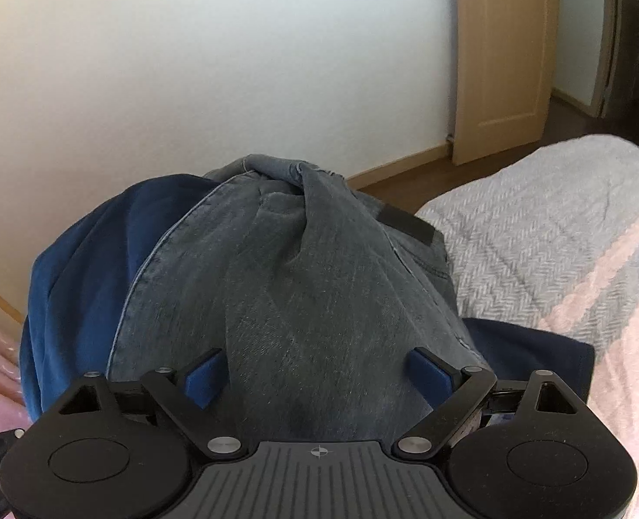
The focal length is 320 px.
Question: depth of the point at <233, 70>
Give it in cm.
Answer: 87.8 cm

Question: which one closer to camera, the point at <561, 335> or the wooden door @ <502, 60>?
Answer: the point at <561, 335>

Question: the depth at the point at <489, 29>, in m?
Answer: 0.988 m

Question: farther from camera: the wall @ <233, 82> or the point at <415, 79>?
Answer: the point at <415, 79>

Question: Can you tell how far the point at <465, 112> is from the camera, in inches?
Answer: 50.3 in

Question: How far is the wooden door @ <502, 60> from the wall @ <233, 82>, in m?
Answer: 1.198 m

